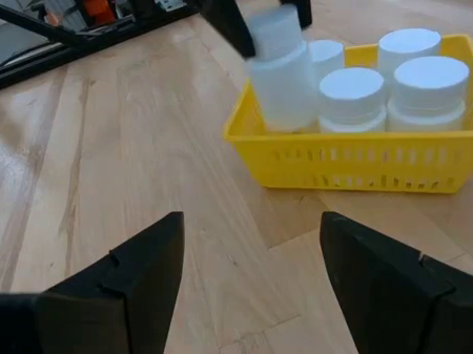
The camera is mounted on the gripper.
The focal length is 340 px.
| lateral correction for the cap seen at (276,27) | right |
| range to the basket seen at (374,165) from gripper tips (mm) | 124 |
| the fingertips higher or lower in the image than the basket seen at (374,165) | lower |
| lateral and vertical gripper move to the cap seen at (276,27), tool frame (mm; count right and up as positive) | 21, 62 |
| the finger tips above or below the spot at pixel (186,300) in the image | above |
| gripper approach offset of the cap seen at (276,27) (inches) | 4 |
